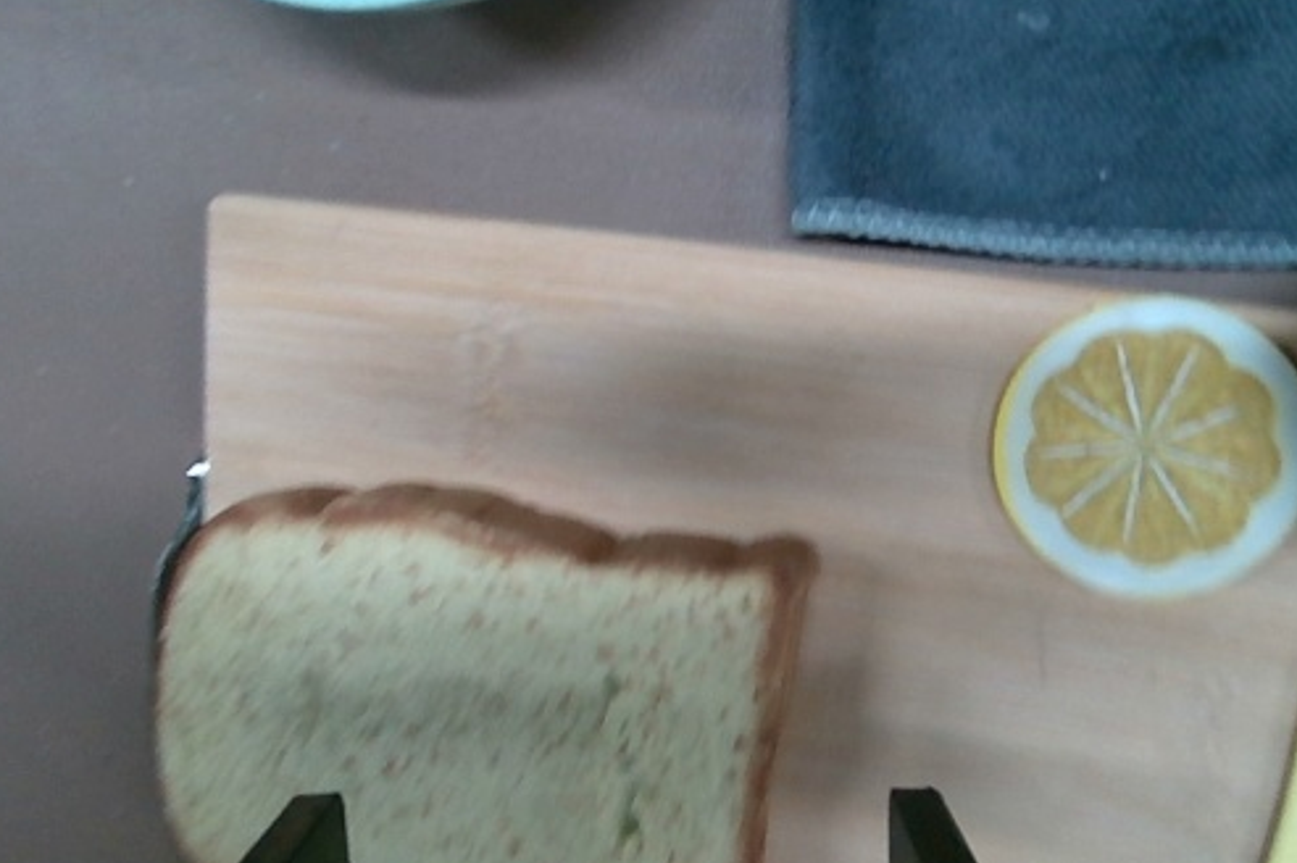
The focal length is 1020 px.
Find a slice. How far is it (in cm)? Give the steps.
Location: (538, 695)
Opposite edges: (158, 701), (766, 796)
Span in pixels = sqrt((766 - 158)**2 + (796 - 701)**2) = 615 px
Actual span ~ 14.1 cm
Distance = focal length * actual span / span in pixels = 1020 * 14.1 / 615 = 23.4 cm
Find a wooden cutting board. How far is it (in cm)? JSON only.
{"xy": [603, 374], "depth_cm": 21.6}
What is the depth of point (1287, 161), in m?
0.191
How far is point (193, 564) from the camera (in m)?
0.226
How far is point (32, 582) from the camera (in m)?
0.267
